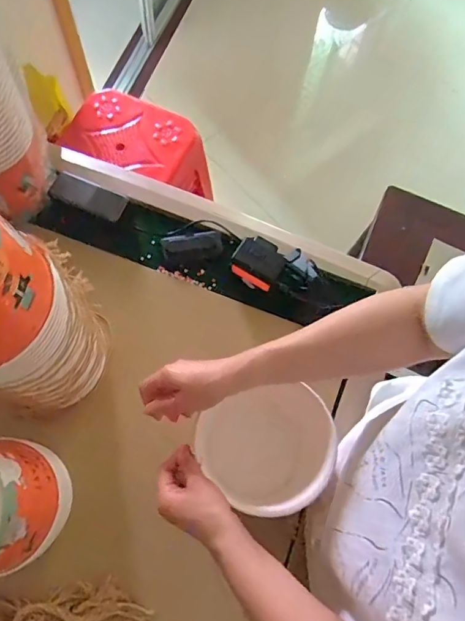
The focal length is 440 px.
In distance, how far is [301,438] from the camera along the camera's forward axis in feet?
2.033

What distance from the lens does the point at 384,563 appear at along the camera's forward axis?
339mm

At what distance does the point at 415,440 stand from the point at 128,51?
2296 millimetres

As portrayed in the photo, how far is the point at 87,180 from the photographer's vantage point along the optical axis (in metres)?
0.738

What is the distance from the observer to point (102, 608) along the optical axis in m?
0.530

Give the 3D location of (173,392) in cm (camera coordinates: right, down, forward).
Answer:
(-6.5, 8.8, 46.7)

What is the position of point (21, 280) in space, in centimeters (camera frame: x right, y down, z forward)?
(-18.9, -2.7, 38.0)

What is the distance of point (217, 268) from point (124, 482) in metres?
0.365

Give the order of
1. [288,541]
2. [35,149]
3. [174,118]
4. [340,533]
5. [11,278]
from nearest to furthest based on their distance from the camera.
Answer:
[11,278] < [340,533] < [288,541] < [35,149] < [174,118]

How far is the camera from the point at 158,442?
678 mm

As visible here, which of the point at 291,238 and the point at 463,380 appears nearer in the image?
the point at 463,380

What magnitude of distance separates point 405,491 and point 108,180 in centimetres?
65.7

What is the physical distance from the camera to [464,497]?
0.294 metres

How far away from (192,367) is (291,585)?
0.229 m

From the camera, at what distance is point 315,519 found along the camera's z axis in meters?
0.536

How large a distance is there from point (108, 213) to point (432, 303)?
1.698 ft

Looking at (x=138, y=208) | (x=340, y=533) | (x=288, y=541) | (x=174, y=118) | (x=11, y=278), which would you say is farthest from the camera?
(x=174, y=118)

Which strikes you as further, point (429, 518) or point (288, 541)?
point (288, 541)

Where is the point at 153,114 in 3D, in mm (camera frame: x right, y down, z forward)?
(-189, -458, 1040)

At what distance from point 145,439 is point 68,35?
4.095 feet

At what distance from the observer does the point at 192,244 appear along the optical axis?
716 millimetres

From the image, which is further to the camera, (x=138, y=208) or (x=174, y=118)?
(x=174, y=118)

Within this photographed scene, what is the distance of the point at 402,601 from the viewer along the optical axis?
300mm
